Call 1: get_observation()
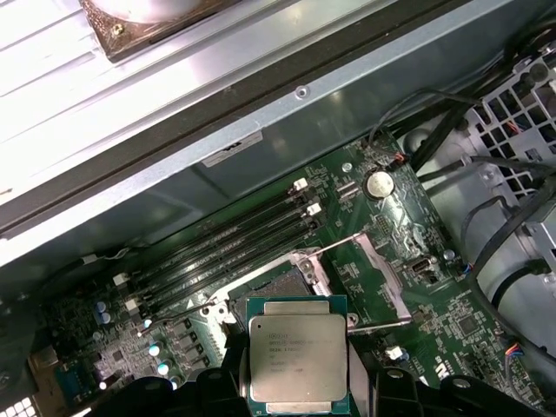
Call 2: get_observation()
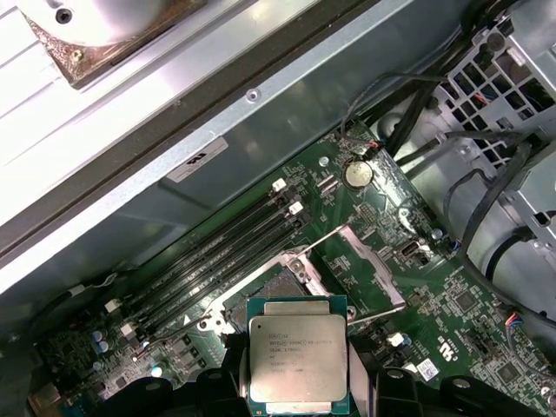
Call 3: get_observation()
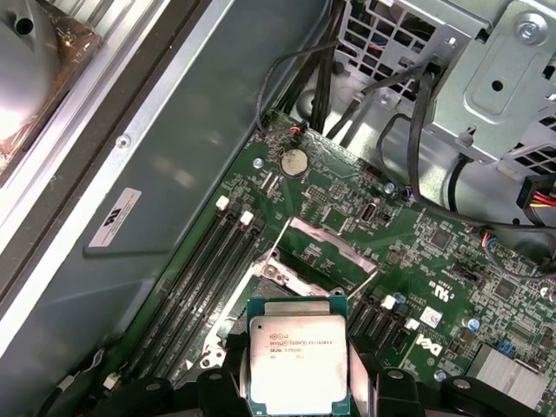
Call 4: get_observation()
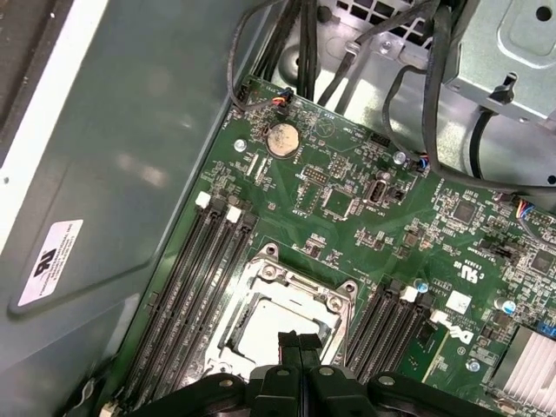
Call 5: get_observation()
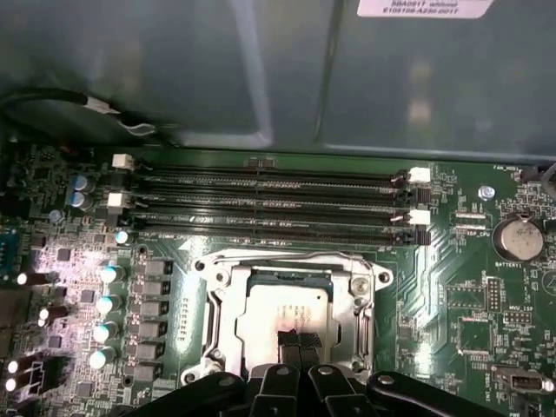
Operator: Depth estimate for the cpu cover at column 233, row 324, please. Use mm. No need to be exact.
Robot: 167
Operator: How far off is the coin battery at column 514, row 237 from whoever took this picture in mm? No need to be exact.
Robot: 168
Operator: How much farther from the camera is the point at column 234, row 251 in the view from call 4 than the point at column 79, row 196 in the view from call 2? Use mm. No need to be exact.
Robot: 105
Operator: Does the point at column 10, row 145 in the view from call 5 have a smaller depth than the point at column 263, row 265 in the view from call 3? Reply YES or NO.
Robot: YES
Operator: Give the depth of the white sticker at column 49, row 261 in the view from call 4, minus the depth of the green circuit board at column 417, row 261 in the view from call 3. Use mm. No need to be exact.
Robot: -140
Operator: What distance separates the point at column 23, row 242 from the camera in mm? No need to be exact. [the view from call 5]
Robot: 185
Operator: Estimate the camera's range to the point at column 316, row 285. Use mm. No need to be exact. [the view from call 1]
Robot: 252
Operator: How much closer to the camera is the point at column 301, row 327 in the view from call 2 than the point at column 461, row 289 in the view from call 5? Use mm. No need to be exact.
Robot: 24
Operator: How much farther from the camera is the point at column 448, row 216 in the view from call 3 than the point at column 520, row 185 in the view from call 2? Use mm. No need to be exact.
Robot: 70
